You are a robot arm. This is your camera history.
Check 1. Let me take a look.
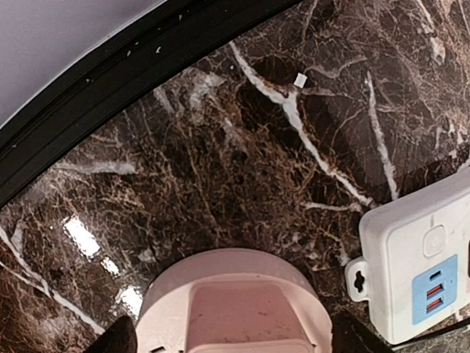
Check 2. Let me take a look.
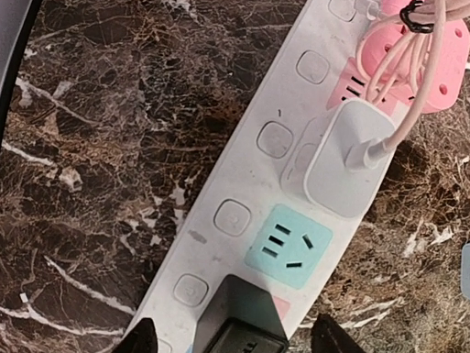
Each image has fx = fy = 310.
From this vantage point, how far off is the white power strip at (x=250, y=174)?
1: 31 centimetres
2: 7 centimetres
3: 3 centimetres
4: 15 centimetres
4: 15 centimetres

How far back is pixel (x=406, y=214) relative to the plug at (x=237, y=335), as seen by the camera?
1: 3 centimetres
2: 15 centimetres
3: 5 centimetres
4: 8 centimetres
4: 8 centimetres

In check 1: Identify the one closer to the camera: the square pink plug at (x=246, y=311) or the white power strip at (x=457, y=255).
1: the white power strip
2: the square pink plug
2: the square pink plug

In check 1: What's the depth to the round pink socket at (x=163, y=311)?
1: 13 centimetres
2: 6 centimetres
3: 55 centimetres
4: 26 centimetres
1: 13 centimetres

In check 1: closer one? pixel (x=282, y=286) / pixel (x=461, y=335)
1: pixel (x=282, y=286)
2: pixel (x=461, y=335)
1: pixel (x=282, y=286)

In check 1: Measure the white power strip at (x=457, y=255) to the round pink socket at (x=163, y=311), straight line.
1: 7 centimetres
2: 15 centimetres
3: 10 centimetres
2: 15 centimetres

